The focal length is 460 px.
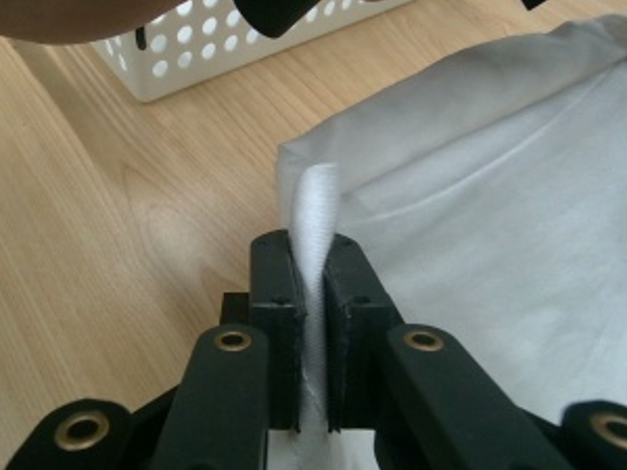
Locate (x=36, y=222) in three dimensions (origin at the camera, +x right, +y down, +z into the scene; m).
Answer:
(-0.127, -0.006, 0.195)

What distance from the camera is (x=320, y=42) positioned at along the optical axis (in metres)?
0.302

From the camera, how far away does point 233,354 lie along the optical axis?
66mm

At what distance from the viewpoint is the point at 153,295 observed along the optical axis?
0.619ft

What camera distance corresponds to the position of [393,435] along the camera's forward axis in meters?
0.071

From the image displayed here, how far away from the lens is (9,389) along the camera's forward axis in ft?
0.518

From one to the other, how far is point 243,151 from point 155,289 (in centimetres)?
9.0

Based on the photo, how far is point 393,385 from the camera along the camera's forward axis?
0.068 m

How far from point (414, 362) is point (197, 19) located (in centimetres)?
21.2

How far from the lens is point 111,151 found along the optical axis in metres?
0.224

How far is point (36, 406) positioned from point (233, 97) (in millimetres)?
186

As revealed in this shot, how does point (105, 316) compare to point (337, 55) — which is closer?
point (105, 316)

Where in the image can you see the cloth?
(538,220)

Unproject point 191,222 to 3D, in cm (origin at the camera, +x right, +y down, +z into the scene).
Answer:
(-5.9, -0.6, 21.1)

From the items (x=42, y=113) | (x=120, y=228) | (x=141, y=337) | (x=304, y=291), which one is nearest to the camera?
(x=304, y=291)

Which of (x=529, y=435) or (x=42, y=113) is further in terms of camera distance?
(x=42, y=113)

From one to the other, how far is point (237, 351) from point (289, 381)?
0.016 m

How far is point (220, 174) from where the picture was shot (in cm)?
23.0
